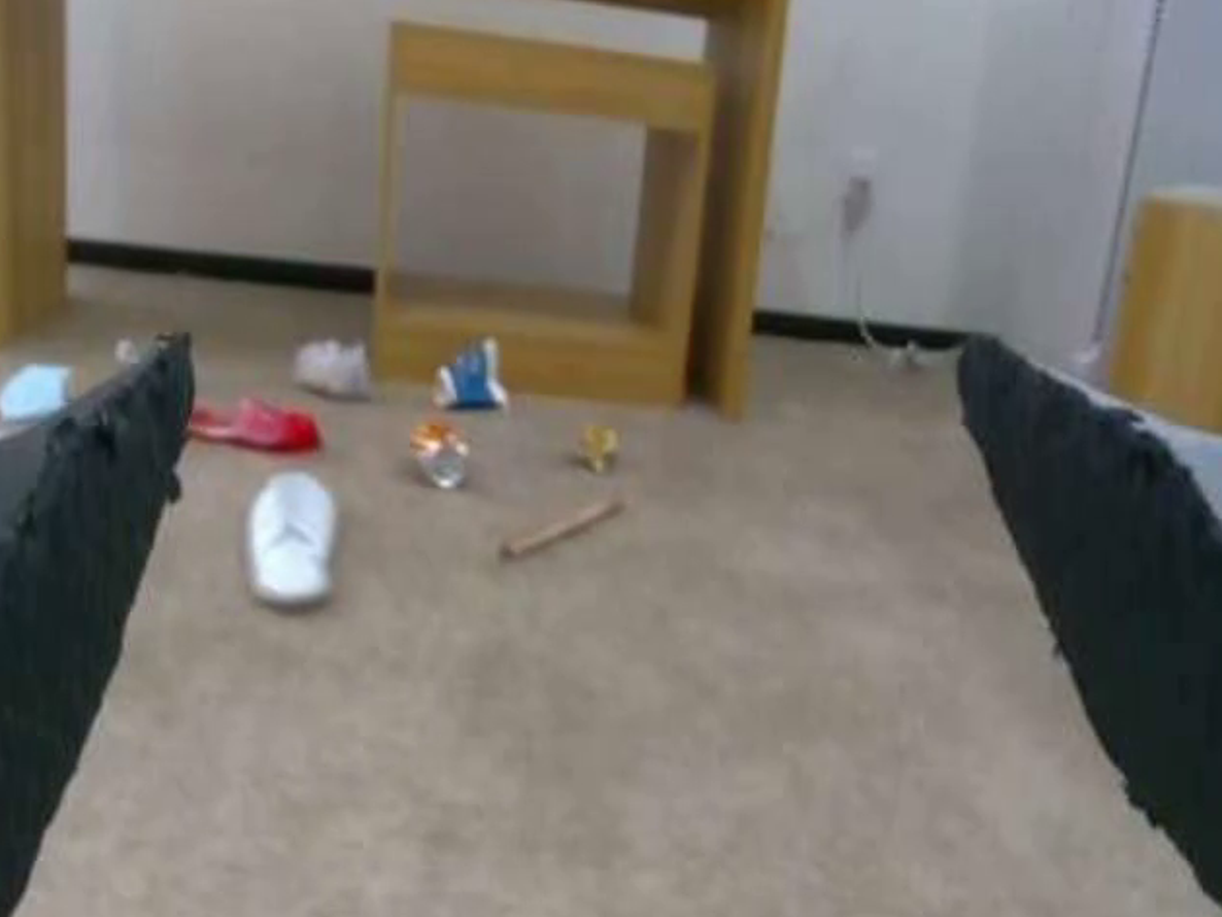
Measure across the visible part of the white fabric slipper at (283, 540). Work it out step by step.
Actual span ≈ 9.5 cm
Edges: (247, 540), (333, 540)
Apparent span = 333 - 247 = 86 px
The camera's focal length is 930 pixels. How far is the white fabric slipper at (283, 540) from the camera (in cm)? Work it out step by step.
Depth = focal length * actual span / apparent span = 930 * 9.5 / 86 = 102.7 cm
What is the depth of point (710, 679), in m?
0.961
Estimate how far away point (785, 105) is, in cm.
229.1
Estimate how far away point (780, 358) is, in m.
2.196
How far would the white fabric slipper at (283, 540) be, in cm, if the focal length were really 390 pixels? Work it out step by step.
Depth = focal length * actual span / apparent span = 390 * 9.5 / 86 = 43.1 cm
